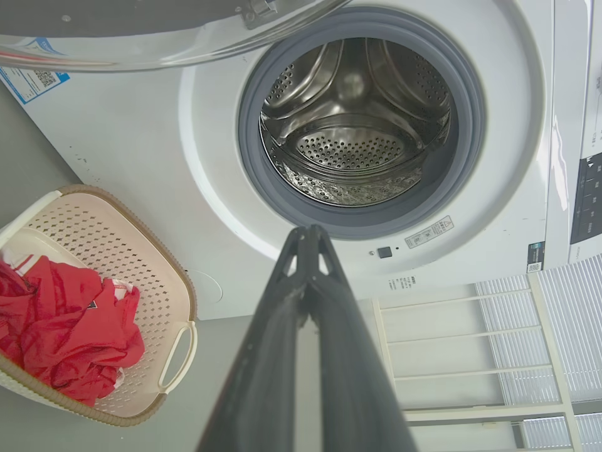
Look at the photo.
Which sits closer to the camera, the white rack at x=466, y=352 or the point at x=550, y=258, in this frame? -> The point at x=550, y=258.
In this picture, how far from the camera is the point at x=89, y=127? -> 46.6 centimetres.
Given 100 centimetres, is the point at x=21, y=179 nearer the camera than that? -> Yes.
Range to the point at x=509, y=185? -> 43.2 centimetres.
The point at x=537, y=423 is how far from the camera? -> 145.9 centimetres.
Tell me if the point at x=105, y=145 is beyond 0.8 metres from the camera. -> No.
